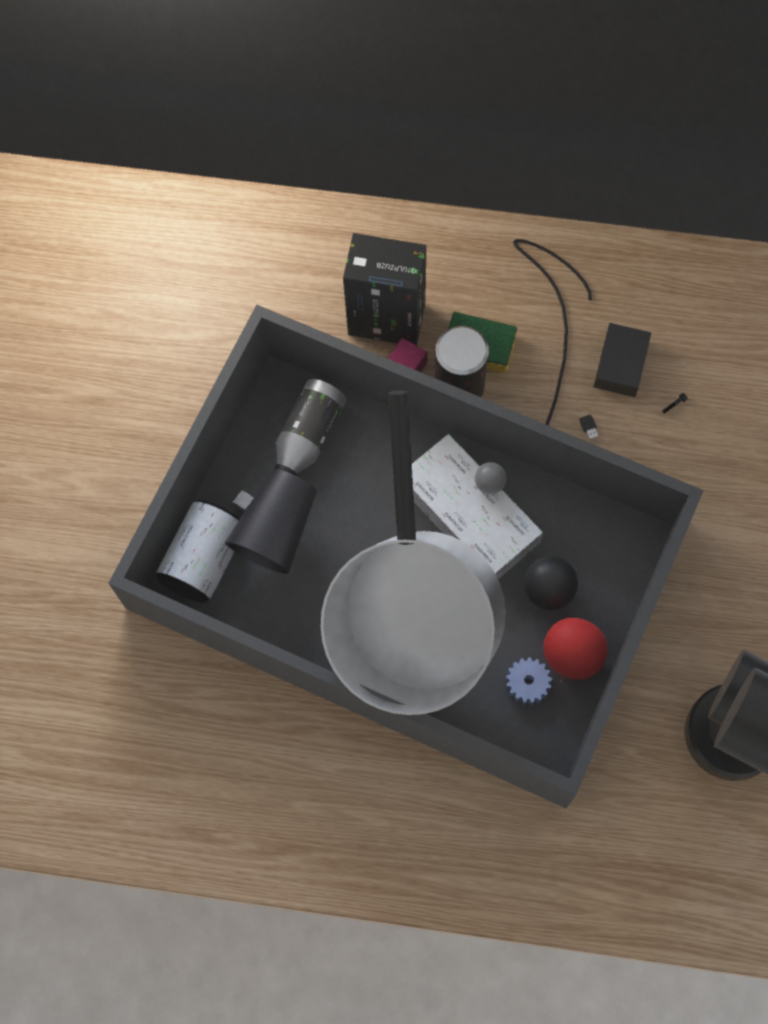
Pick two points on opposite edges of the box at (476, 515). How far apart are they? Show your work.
True span ≈ 18.1 cm
Opposite edges: (421, 457), (519, 560)
Span in pixels = √((519 − 421)² + (560 − 457)²) = 142 px
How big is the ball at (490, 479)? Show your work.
True span ≈ 3.8 cm
Opposite edges: (490, 462), (490, 493)
Span in pixels = 493 − 462 = 31 px
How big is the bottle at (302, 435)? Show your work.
True span ≈ 12.7 cm
Opposite edges: (285, 471), (329, 384)
Span in pixels = √((329 − 285)² + (471 − 384)²) = 97 px
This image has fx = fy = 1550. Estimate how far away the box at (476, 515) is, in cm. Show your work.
Depth = focal length × true span ÷ span in pixels = 1550 × 18.1 ÷ 142 = 197.6 cm
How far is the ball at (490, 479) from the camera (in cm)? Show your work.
Depth = focal length × true span ÷ span in pixels = 1550 × 3.8 ÷ 31 = 190.0 cm
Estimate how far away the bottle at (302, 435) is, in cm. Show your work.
Depth = focal length × true span ÷ span in pixels = 1550 × 12.7 ÷ 97 = 202.9 cm
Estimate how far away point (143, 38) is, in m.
2.10
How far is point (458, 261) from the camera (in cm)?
210.0
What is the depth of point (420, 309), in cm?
200.9
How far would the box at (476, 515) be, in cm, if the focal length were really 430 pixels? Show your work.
Depth = focal length × true span ÷ span in pixels = 430 × 18.1 ÷ 142 = 54.8 cm
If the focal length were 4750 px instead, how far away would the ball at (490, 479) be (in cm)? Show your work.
Depth = focal length × true span ÷ span in pixels = 4750 × 3.8 ÷ 31 = 582.3 cm
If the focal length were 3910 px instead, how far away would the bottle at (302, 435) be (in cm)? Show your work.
Depth = focal length × true span ÷ span in pixels = 3910 × 12.7 ÷ 97 = 511.9 cm
